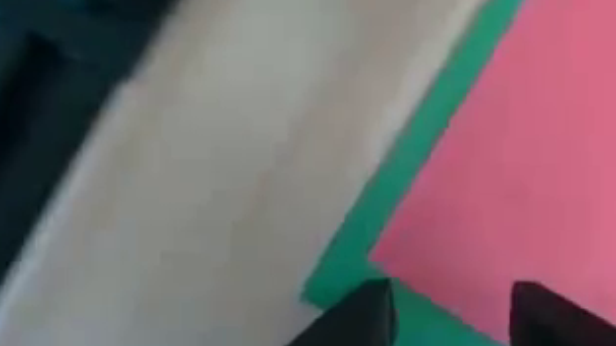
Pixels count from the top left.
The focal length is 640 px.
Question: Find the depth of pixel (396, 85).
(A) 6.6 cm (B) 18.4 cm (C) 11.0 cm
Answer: C

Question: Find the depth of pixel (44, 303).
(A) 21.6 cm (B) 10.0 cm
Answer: B

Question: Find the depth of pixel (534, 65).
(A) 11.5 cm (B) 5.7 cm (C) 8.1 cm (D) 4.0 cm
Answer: A

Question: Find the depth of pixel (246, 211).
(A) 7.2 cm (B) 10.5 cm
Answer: B

